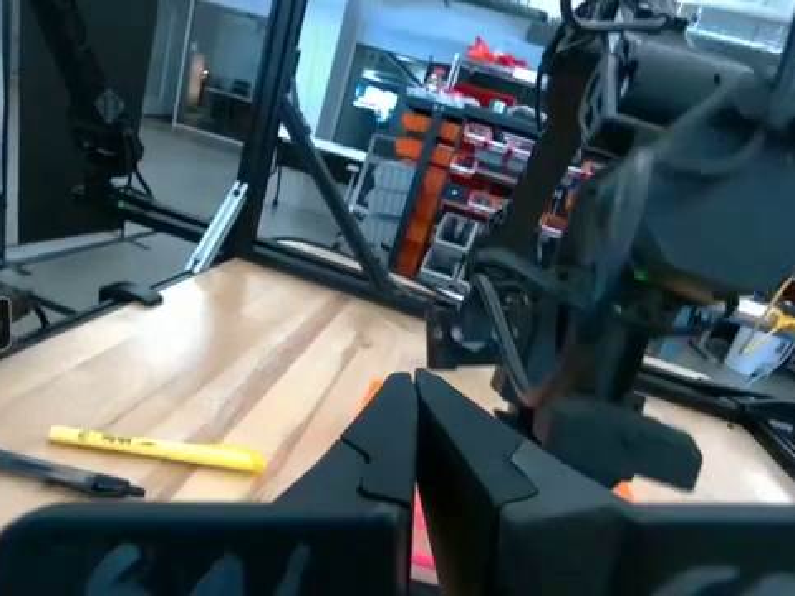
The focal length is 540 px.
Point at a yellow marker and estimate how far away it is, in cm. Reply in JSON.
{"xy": [217, 456], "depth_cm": 35.5}
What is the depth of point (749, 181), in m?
0.193
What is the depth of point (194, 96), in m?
4.805
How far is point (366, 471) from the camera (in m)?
0.065
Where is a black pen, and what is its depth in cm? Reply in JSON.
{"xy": [100, 485], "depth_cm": 30.8}
